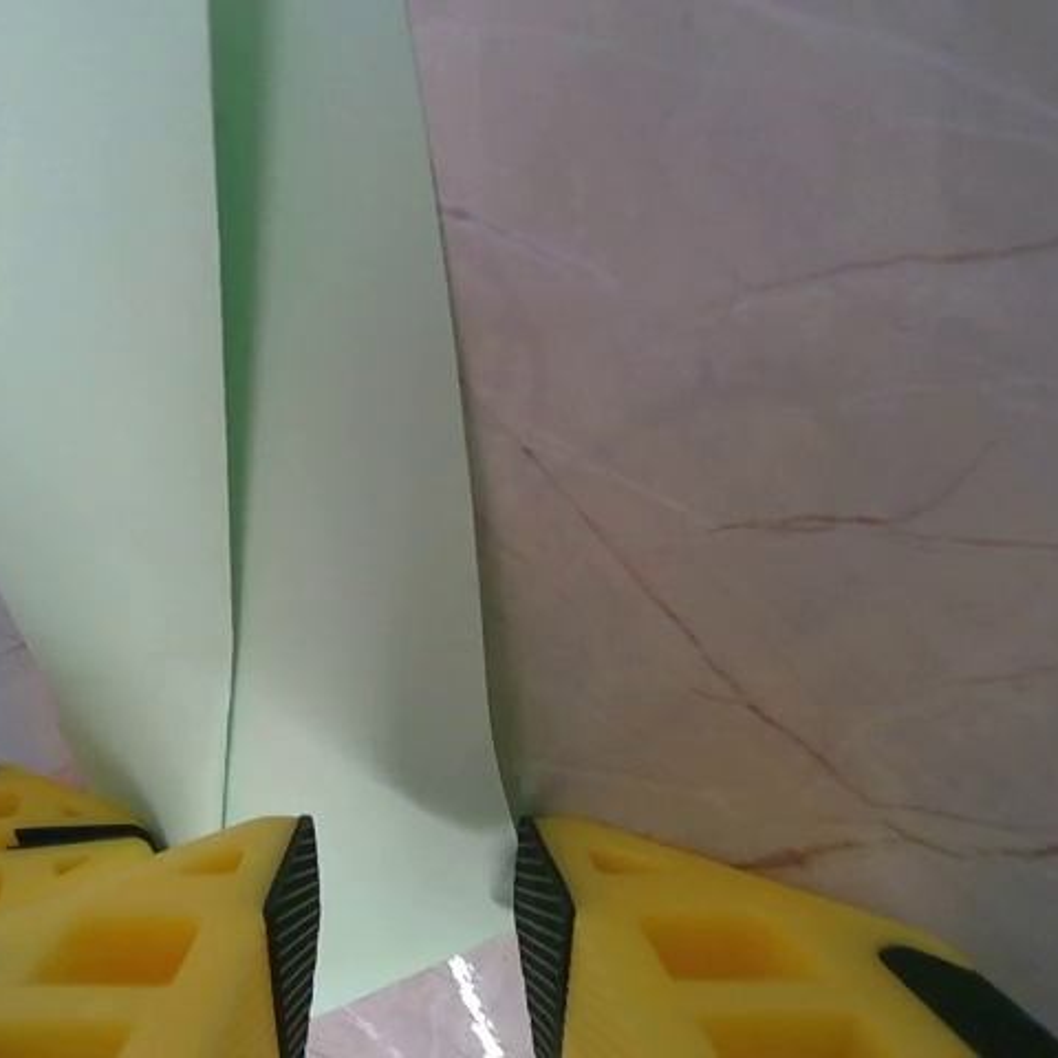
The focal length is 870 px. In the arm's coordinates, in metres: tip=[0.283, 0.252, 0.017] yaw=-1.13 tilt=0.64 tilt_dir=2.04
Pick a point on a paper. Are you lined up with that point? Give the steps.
Paper: at (12, 153)
Going straight down, the gripper lands at: (455, 815)
Error right in the image ≈ -0.059 m
Error up in the image ≈ 0.068 m
Image right, in the arm's axes = (cos(yaw), sin(yaw)) = (cos(-1.13), sin(-1.13)) = (0.427, -0.904)
Image up, in the arm's axes = (-sin(yaw), cos(yaw)) = (0.904, 0.427)
Move = error right × image right + error up × image up = -0.059 × (0.427, -0.904) + 0.068 × (0.904, 0.427) = (0.036, 0.082) m
Target = tip + move = (0.283, 0.252) + (0.036, 0.082) = (0.319, 0.334) m
Length of the move = √(0.036² + 0.082²) = 0.090 m
Lined up (within 0.02 m)? 0.090 ≥ 0.02, so no
